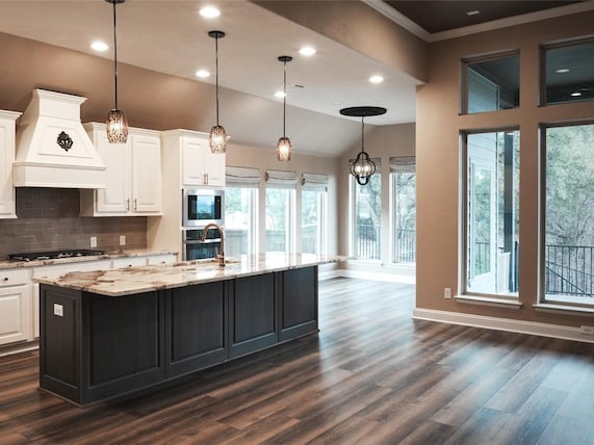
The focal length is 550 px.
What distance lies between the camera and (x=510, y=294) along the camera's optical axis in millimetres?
6386

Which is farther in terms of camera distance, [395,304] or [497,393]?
[395,304]

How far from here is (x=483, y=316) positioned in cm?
648

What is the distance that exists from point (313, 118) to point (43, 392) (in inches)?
246

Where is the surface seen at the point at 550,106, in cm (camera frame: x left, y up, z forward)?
(-276, 126, 602)

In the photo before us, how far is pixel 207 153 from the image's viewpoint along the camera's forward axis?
23.6 feet

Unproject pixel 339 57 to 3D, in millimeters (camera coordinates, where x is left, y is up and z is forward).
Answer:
(-432, 1671, 5544)

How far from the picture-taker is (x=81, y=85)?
578 centimetres

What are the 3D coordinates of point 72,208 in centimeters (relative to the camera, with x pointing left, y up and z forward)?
(263, 16, 632)

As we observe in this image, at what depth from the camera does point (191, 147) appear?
6960 mm

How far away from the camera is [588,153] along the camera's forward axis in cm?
591

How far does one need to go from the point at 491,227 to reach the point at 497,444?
364cm

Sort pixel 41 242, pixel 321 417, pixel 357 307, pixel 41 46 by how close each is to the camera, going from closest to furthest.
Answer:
pixel 321 417
pixel 41 46
pixel 41 242
pixel 357 307

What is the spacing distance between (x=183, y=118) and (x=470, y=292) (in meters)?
4.29

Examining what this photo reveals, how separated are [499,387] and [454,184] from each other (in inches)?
114

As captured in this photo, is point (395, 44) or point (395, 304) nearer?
point (395, 44)

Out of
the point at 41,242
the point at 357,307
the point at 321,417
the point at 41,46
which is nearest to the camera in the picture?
the point at 321,417

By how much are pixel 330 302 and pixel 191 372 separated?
3.84 metres

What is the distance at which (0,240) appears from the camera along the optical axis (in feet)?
18.5

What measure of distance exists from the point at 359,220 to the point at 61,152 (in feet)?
21.6

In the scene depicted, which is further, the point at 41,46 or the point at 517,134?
the point at 517,134

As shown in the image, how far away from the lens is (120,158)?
646 centimetres

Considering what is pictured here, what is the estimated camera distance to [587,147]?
592 centimetres
